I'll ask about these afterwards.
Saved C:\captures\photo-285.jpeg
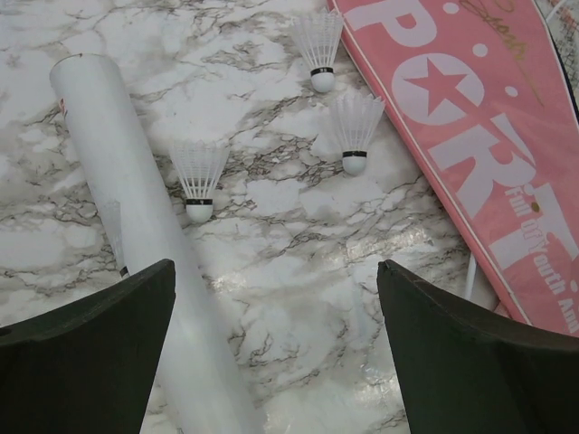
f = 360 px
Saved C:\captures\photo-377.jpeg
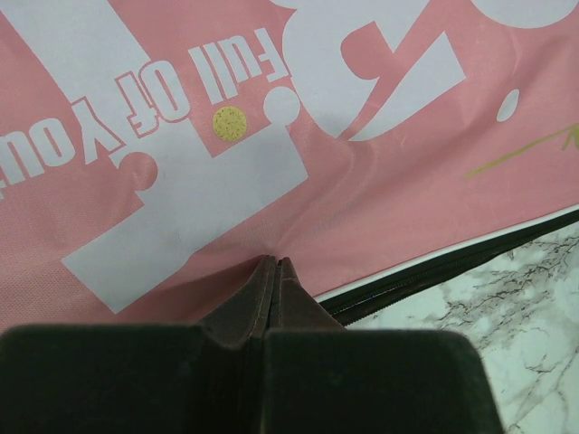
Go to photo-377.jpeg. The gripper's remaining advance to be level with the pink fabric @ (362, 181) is 37 mm.
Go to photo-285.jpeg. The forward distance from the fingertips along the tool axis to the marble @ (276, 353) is 44 mm.
